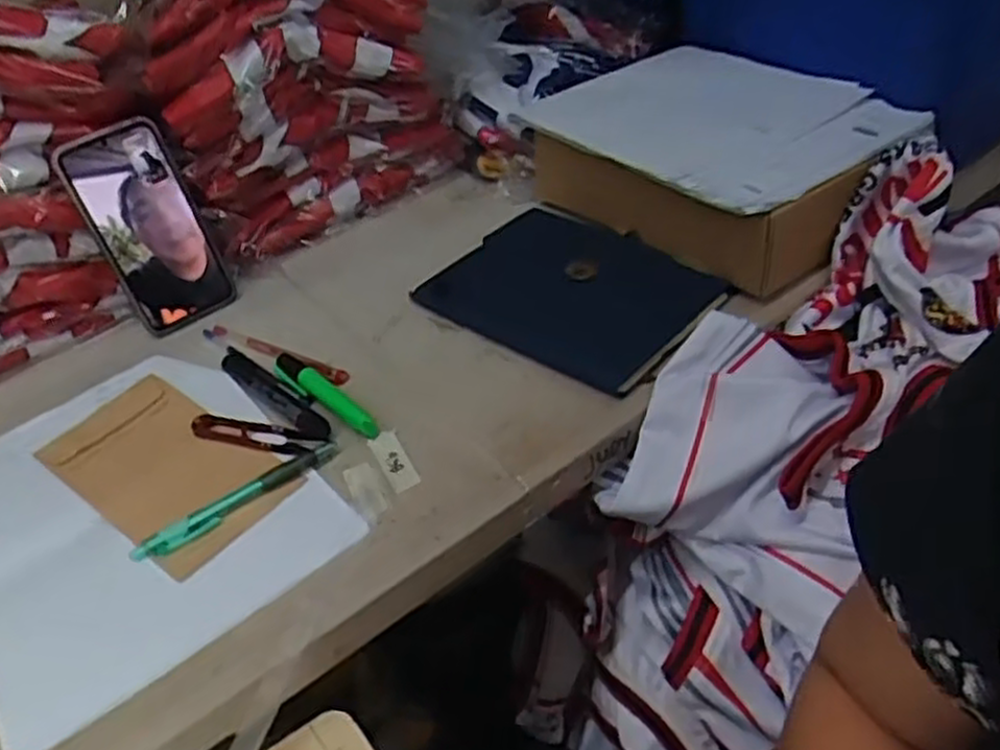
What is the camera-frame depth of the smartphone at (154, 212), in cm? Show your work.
Opposite edges: (98, 130), (194, 322)
Real span parallel to the image plane: about 17.6 cm
Apparent span = sqrt((194 - 98)^2 + (322 - 130)^2) = 215 px
Focal length: about 800 px
Distance = focal length * real span / apparent span = 800 * 17.6 / 215 = 65.5 cm
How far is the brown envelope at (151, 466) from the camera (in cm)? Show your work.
Opposite edges: (98, 407), (242, 534)
Real span parallel to the image plane: about 13.4 cm
Apparent span = sqrt((242 - 98)^2 + (534 - 407)^2) = 192 px
Distance = focal length * real span / apparent span = 800 * 13.4 / 192 = 55.8 cm
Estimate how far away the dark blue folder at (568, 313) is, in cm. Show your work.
Opposite edges: (411, 297), (726, 285)
Real span parallel to the image plane: about 25.5 cm
Apparent span = sqrt((726 - 411)^2 + (297 - 285)^2) = 315 px
Distance = focal length * real span / apparent span = 800 * 25.5 / 315 = 64.8 cm
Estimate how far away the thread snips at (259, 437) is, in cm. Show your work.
Opposite edges: (191, 422), (318, 446)
Real span parallel to the image plane: about 9.2 cm
Apparent span = sqrt((318 - 191)^2 + (446 - 422)^2) = 129 px
Distance = focal length * real span / apparent span = 800 * 9.2 / 129 = 57.1 cm
